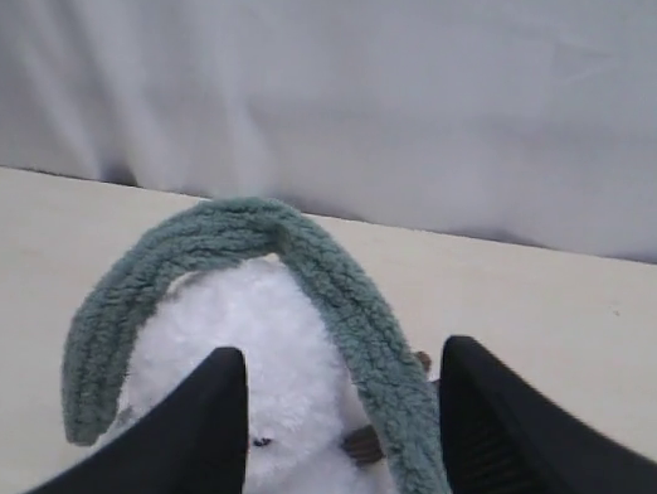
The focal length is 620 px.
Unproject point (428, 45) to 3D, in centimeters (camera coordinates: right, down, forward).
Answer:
(7.4, -14.9, 46.3)

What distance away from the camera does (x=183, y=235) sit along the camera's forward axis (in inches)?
11.16

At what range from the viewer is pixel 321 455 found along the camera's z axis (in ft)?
0.948

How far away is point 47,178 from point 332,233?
0.333 meters

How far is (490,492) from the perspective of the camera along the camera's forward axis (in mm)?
91

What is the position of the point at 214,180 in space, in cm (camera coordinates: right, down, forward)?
(-11.4, -6.6, 61.7)

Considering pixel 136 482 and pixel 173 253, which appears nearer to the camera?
pixel 136 482

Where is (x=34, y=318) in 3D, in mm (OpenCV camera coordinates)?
(-247, 60, 522)

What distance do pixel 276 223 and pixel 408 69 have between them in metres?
0.244

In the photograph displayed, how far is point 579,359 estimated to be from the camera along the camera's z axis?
46.4cm

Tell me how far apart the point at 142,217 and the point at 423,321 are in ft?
0.985

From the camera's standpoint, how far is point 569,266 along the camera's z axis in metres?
0.537

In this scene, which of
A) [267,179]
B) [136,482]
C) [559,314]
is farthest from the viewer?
[267,179]

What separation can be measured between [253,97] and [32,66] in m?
0.221

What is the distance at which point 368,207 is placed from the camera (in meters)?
0.582

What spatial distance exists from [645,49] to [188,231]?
336mm

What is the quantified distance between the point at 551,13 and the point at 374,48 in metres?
0.127

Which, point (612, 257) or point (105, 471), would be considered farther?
point (612, 257)

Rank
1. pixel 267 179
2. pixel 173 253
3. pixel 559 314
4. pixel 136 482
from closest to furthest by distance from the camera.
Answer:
pixel 136 482
pixel 173 253
pixel 559 314
pixel 267 179

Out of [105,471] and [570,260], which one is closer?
[105,471]

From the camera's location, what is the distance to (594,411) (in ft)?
1.416

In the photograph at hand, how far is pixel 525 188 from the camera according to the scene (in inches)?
20.57

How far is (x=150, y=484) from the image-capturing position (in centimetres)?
6.9
